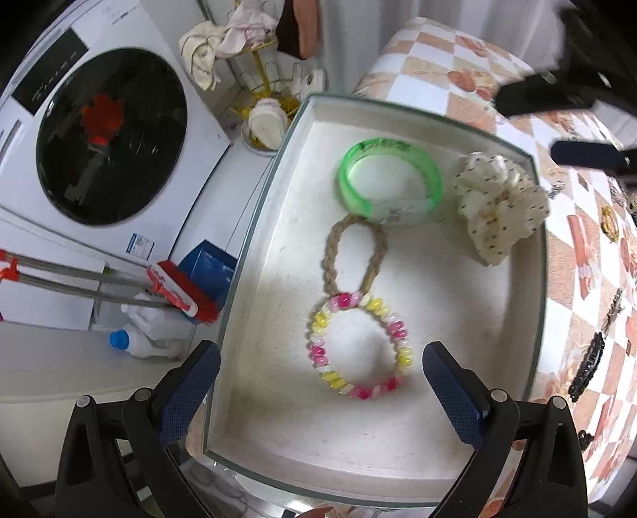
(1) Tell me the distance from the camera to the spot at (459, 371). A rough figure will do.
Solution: 77 millimeters
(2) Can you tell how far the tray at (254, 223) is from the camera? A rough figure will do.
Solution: 151 millimeters
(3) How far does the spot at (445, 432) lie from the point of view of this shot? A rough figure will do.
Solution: 139 millimeters
